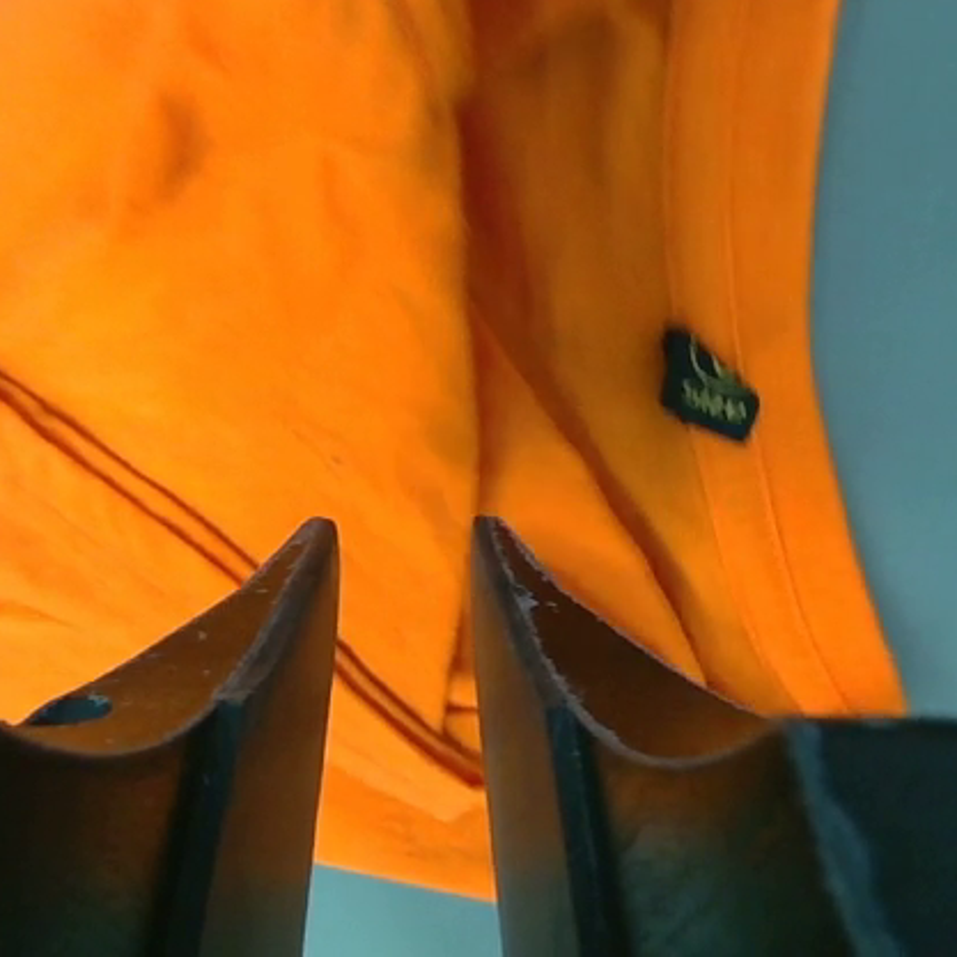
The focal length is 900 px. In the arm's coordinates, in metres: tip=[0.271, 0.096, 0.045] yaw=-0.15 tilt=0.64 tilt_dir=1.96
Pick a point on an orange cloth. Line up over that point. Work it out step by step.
Orange cloth: at (249, 200)
Going straight down, the gripper lands at: (453, 476)
Gap right in the image ≈ -0.039 m
Gap up in the image ≈ 0.050 m
Image right, in the arm's axes = (cos(yaw), sin(yaw)) = (cos(-0.15), sin(-0.15)) = (0.989, -0.149)
Image up, in the arm's axes = (-sin(yaw), cos(yaw)) = (0.149, 0.989)
Move = gap right × image right + gap up × image up = -0.039 × (0.989, -0.149) + 0.050 × (0.149, 0.989) = (-0.031, 0.055) m
New position = tip + move = (0.271, 0.096) + (-0.031, 0.055) = (0.240, 0.151) m
Length of the move = √((-0.031)² + 0.055²) = 0.063 m
Lined up to begin with (within 0.02 m)? 0.063 ≥ 0.02, so no
